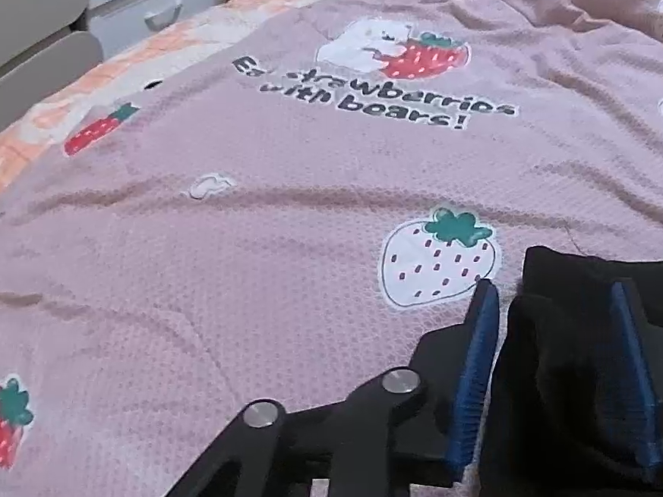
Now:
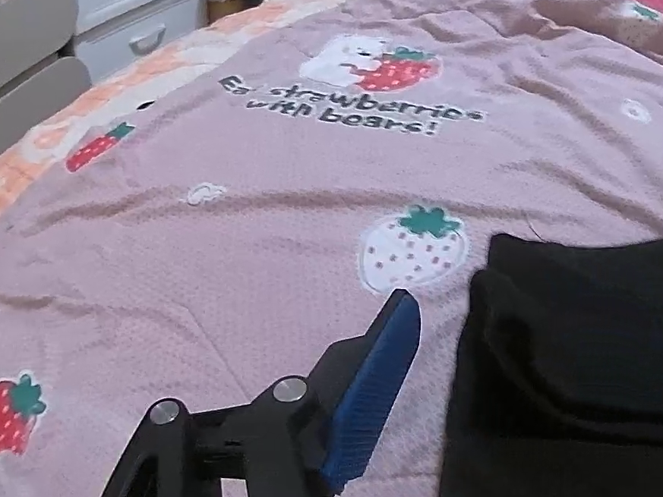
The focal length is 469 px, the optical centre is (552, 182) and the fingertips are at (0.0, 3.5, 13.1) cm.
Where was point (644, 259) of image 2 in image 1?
out of view
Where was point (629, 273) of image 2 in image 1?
out of view
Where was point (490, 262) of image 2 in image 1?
[526, 277]
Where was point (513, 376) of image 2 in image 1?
[554, 411]
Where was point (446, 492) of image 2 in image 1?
out of view
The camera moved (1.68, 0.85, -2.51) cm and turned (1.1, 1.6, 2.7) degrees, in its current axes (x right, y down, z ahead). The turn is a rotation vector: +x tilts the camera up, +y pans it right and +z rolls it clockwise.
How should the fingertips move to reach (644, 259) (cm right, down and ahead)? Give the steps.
Match in image 1: out of view, so can't triangulate
Depth by eye: about 28.4 cm
Right of the camera: about 5.7 cm
Down from the camera: about 4.8 cm
From the fingertips = (right, down, depth) - fingertips = (5.7, 4.8, 28.4) - (0.0, 3.5, 13.1) = (5.7, 1.3, 15.3) cm
If I closed now, would that point be between the fingertips? no
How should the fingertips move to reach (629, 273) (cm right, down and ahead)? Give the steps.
Match in image 1: out of view, so can't triangulate
Depth by eye: about 27.2 cm
Right of the camera: about 4.6 cm
Down from the camera: about 5.4 cm
From the fingertips = (right, down, depth) - fingertips = (4.6, 5.4, 27.2) - (0.0, 3.5, 13.1) = (4.6, 1.9, 14.1) cm
If I closed now, would that point be between the fingertips? no
